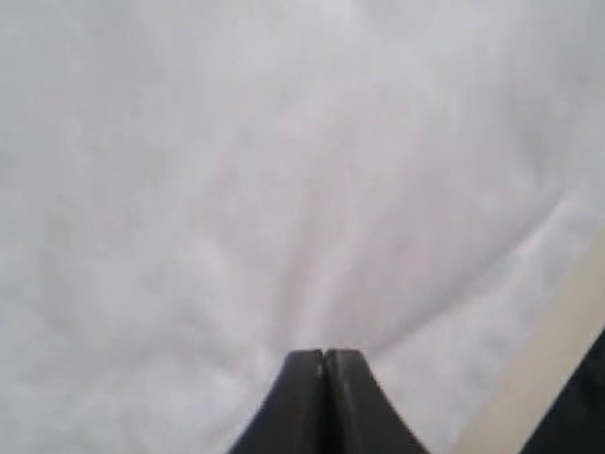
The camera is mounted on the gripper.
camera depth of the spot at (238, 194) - 15 cm.
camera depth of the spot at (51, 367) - 16 cm.
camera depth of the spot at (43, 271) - 14 cm.
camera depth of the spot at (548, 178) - 17 cm.
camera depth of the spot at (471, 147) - 16 cm.
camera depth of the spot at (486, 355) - 20 cm.
